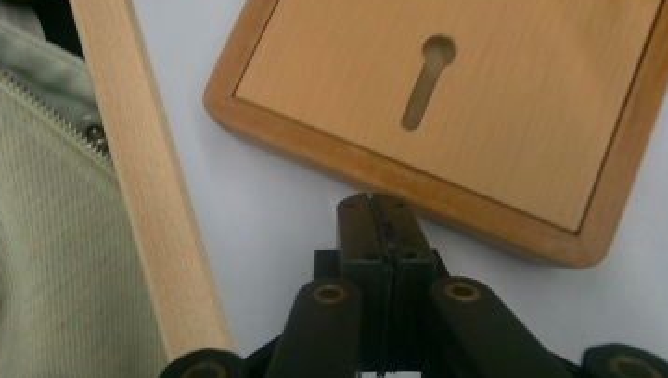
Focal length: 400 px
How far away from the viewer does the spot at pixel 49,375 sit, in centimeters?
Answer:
That's 15.5 centimetres.
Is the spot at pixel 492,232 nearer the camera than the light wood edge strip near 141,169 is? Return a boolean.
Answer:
True
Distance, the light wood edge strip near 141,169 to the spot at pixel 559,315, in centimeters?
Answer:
That's roughly 15.4 centimetres.
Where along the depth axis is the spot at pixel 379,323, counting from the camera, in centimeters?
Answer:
Somewhere near 7.9 centimetres.
